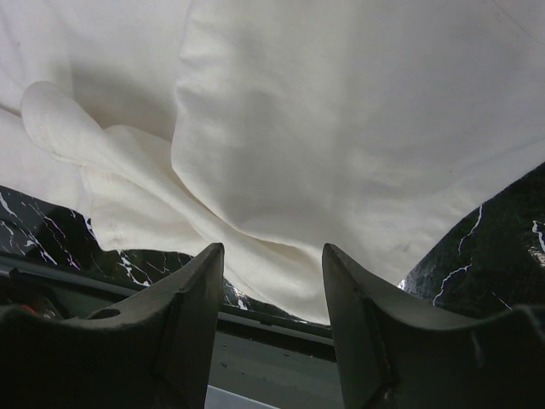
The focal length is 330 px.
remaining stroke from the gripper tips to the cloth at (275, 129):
6 cm
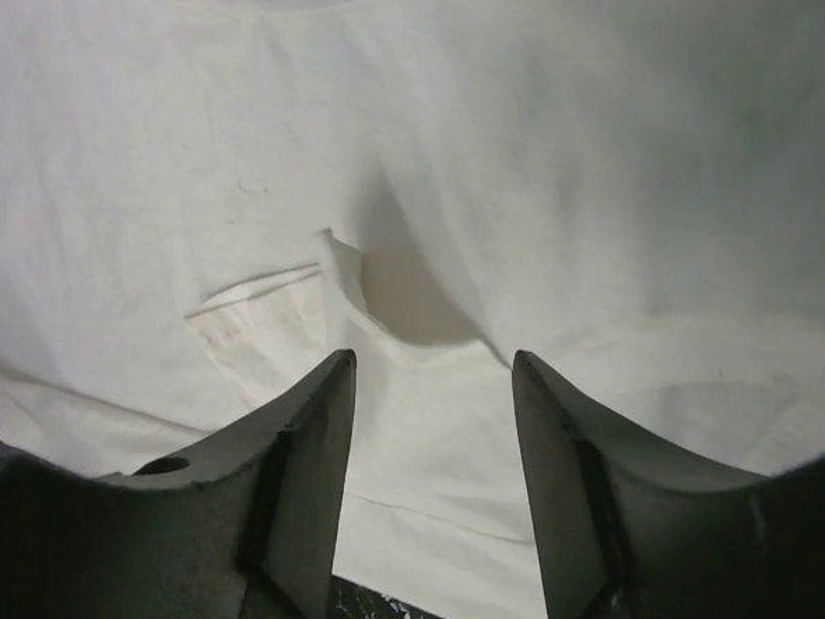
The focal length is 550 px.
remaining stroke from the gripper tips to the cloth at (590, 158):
6 cm
